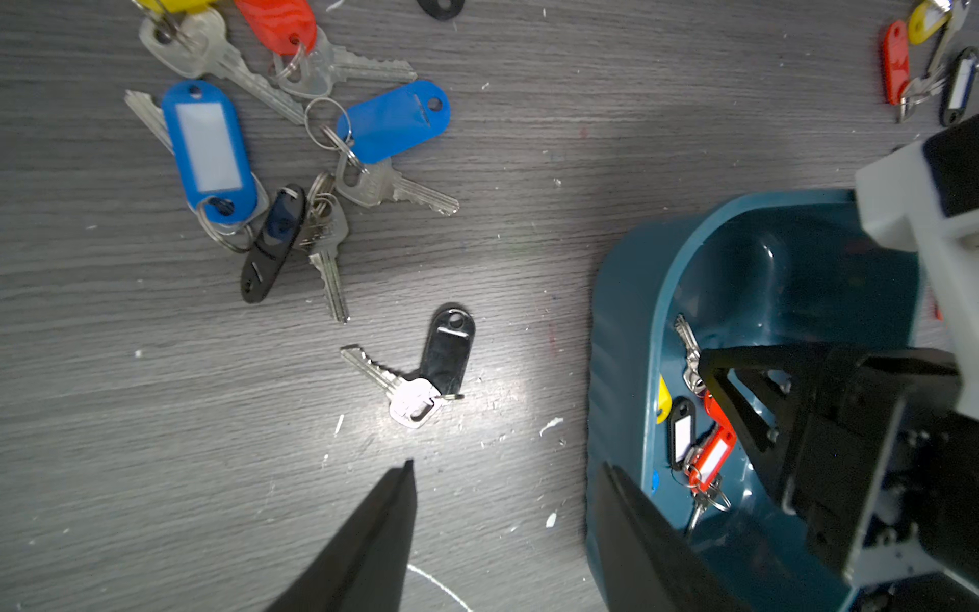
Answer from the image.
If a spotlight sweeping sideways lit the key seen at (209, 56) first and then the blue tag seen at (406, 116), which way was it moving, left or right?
right
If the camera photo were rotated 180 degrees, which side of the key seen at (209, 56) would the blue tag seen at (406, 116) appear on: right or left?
left
